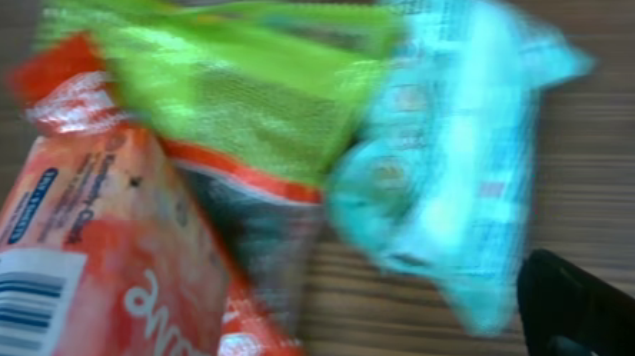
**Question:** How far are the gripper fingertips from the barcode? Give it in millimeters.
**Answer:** 50 mm

